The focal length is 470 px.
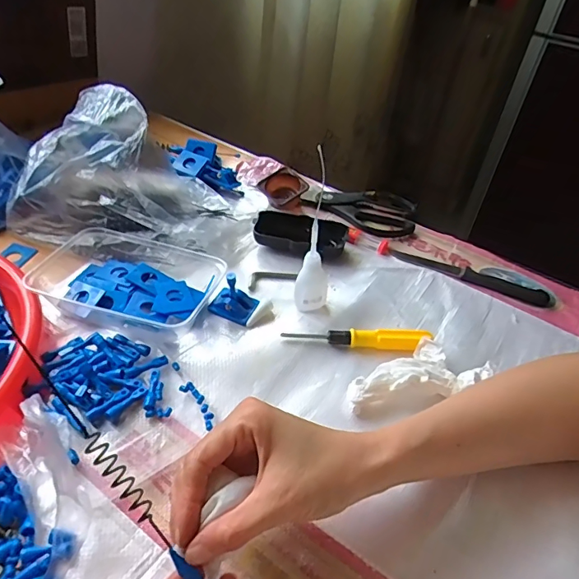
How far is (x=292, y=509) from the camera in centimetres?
26.5

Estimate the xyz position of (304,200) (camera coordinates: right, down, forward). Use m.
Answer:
(0.020, -0.120, 0.629)

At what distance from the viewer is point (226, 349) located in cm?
44.3

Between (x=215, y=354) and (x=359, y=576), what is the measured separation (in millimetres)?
213

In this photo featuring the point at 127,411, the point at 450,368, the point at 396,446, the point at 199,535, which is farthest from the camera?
the point at 450,368

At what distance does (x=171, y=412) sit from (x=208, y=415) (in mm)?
32

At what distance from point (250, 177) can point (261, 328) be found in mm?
299

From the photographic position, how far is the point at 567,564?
33.1 centimetres

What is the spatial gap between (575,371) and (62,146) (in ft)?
1.847

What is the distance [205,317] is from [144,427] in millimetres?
132

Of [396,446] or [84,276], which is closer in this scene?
[396,446]

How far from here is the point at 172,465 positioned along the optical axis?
35.4 centimetres

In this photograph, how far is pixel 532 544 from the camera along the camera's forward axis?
1.121 ft

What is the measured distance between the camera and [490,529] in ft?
1.135

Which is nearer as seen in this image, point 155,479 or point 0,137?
point 155,479

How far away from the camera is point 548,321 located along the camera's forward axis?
51.7 cm

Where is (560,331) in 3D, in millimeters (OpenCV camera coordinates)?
(289, 45, 505)

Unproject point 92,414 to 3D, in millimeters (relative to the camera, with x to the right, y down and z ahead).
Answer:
(-157, 100, 372)

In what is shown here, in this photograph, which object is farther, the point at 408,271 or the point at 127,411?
the point at 408,271

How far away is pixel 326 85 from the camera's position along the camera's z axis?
4.345 feet

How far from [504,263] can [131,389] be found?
0.456m

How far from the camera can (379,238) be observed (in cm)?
58.6

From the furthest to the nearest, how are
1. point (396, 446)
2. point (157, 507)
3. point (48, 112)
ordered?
point (48, 112) > point (157, 507) > point (396, 446)
